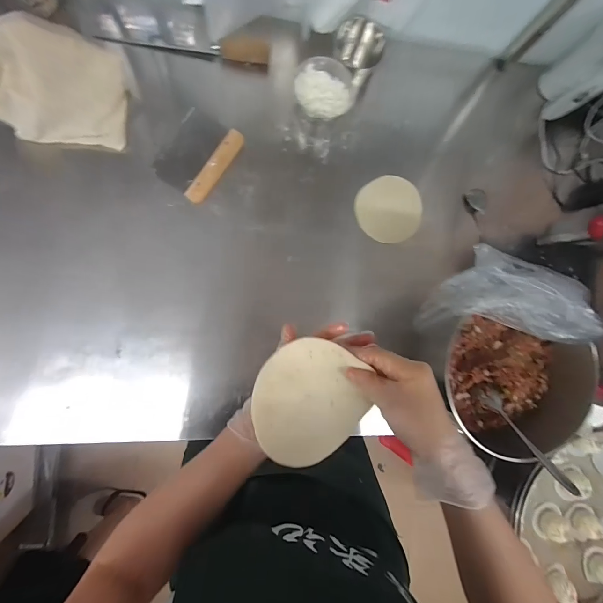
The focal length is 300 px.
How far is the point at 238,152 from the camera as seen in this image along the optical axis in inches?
21.47

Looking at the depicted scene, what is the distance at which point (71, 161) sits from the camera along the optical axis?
21.36 inches

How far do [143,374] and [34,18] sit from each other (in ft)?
1.790

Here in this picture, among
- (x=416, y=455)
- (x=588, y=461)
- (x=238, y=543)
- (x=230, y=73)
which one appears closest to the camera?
(x=238, y=543)

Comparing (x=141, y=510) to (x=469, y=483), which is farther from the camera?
(x=141, y=510)

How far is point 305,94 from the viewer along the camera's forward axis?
22.62 inches

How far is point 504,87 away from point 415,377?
0.799 m

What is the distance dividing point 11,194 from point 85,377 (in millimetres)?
385

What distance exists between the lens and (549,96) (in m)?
0.647

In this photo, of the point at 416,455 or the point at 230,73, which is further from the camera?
the point at 230,73

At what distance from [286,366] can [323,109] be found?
49.8 cm

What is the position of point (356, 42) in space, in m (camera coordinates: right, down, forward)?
(0.104, -0.494, 0.578)

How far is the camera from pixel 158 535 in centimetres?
31.5

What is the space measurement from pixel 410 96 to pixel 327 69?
35.4cm

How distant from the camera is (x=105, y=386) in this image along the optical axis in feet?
1.687

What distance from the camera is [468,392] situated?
51.3 cm

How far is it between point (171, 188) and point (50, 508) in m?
1.257

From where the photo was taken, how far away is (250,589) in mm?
222

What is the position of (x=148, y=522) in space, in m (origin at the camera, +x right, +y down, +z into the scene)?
(-0.158, 0.228, 0.313)

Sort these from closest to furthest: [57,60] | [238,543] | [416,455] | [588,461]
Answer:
[238,543]
[416,455]
[57,60]
[588,461]

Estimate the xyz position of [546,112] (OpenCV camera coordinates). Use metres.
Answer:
(0.523, -0.404, 0.647)

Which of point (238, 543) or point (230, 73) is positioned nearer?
point (238, 543)

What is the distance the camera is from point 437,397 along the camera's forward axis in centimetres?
28.5
